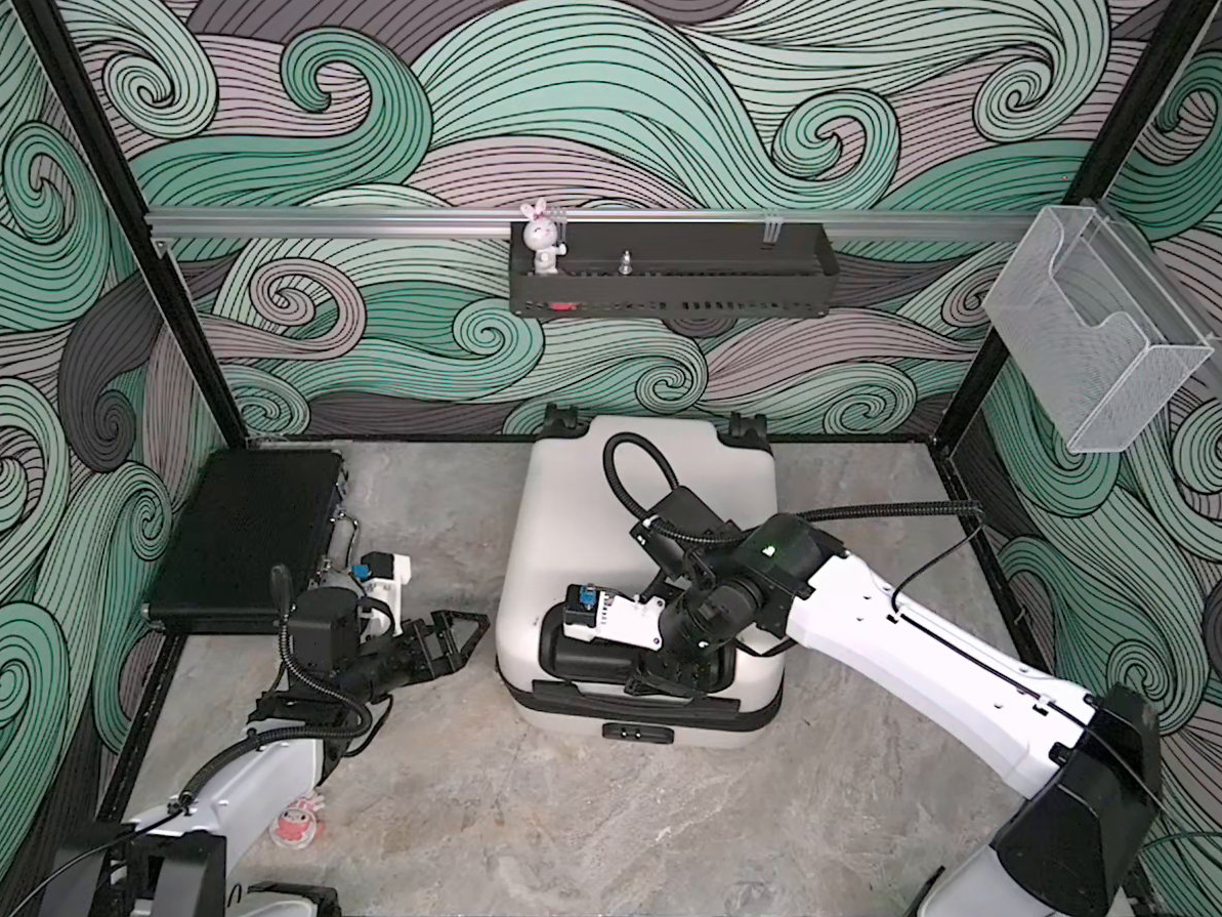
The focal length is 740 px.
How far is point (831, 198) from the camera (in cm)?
97.0
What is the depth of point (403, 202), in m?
0.96
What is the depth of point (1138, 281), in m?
0.84
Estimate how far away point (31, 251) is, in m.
0.80
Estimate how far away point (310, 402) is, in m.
1.22
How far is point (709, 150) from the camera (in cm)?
91.9
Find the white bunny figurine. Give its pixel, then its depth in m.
(540, 233), 0.896 m
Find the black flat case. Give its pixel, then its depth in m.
(251, 542), 1.067 m
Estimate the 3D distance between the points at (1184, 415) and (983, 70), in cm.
44.5
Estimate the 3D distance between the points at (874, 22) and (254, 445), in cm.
105.3
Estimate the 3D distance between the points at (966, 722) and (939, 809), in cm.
47.6
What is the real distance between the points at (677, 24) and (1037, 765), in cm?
78.5
